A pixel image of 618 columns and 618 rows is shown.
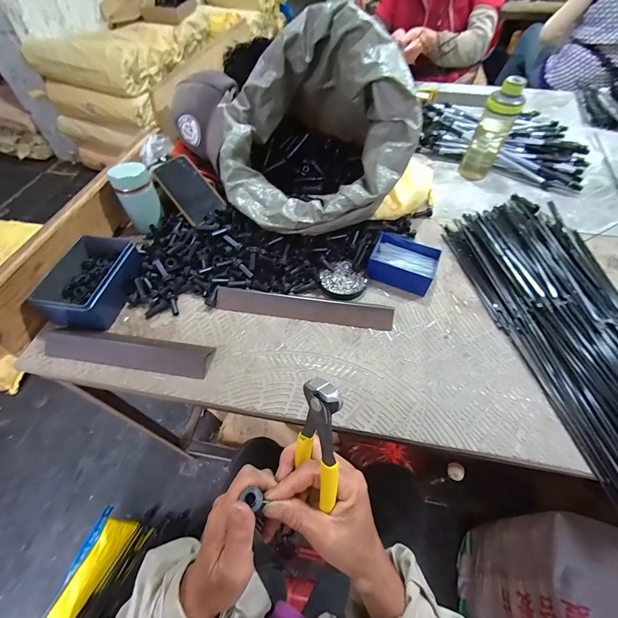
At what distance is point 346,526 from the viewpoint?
24.1 cm

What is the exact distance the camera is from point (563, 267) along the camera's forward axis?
52.7 cm

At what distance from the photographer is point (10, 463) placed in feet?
3.855

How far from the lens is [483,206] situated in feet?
2.316

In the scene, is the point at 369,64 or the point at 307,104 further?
the point at 307,104

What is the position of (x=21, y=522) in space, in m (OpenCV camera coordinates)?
(-0.996, 0.741, 1.061)

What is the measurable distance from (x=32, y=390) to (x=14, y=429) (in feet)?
0.517

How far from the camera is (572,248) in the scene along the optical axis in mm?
565

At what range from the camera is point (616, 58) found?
1671mm

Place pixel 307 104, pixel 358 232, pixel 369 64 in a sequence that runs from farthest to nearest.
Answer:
pixel 307 104 → pixel 358 232 → pixel 369 64

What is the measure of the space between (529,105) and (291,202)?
1190 millimetres

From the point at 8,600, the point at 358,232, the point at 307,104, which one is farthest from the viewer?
the point at 8,600

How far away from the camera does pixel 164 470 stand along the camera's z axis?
1088 millimetres

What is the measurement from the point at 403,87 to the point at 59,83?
102.55 inches

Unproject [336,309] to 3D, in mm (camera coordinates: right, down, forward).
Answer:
(44, 0, 492)

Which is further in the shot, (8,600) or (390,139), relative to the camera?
(8,600)

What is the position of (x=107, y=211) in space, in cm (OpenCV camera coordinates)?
(-38.8, -18.8, 59.0)

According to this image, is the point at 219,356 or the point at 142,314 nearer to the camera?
the point at 219,356

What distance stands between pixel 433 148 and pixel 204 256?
0.675m

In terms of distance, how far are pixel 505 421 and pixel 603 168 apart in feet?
2.764

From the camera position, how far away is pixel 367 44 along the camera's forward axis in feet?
1.438

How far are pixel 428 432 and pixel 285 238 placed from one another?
0.373 meters

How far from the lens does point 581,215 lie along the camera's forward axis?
687 mm
